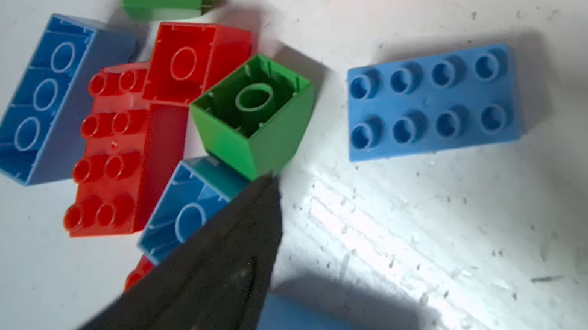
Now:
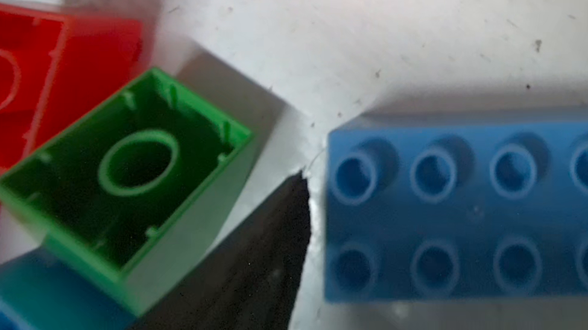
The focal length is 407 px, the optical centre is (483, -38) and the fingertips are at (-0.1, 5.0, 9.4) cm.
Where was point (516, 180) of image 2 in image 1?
[444, 79]
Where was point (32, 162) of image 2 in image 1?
[205, 95]
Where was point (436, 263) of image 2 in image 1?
[403, 128]
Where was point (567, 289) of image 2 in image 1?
[474, 134]
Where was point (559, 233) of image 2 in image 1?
[469, 105]
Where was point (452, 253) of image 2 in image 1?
[411, 122]
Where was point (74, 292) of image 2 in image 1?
[225, 171]
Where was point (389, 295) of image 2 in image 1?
[380, 148]
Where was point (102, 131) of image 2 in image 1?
[236, 85]
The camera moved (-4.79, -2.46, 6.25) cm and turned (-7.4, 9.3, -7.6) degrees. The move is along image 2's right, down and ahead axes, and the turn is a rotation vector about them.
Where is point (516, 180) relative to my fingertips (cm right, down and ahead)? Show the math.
Match in image 1: (444, 79)
Lens distortion: small
With the camera's turn undone = (444, 79) rotated by (7.4, -9.3, 7.6) degrees = (366, 16)
Parallax in y = 16 − 180 = -164 px
Pixels from centre = 16 − (-38) = 54 px
Depth = (focal length × move down − pixels from centre × move ahead) ÷ parallax = (407 × (-2.46) − 54 × 6.25) ÷ (-164) = (-1001.22 − 337.5) ÷ (-164) = -1338.72 ÷ (-164) = 8.2 cm
Right of the camera ≈ 0.7 cm
Down from the camera ≈ 4.1 cm
From the fingertips = (right, down, depth) − fingertips = (0.7, 4.1, 8.2) − (-0.1, 5.0, 9.4) = (0.8, -0.9, -1.2) cm
Would the fingertips close on that exact spot? maybe
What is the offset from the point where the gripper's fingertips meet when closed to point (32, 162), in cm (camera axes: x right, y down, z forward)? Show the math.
Match in image 1: (205, 95)
Lens distortion: small
With the camera's turn undone = (205, 95) rotated by (7.4, -9.3, 7.6) degrees = (92, 7)
Parallax in y = 7 − 162 = -155 px
Pixels from centre = 7 − (-38) = 45 px
Depth = (focal length × move down − pixels from centre × move ahead) ÷ parallax = (407 × (-2.46) − 45 × 6.25) ÷ (-155) = (-1001.22 − 281.25) ÷ (-155) = -1282.47 ÷ (-155) = 8.3 cm
Right of the camera ≈ -9.2 cm
Down from the camera ≈ 3.8 cm
From the fingertips = (right, down, depth) − fingertips = (-9.2, 3.8, 8.3) − (-0.1, 5.0, 9.4) = (-9.1, -1.2, -1.1) cm
Would the fingertips close on that exact spot? no
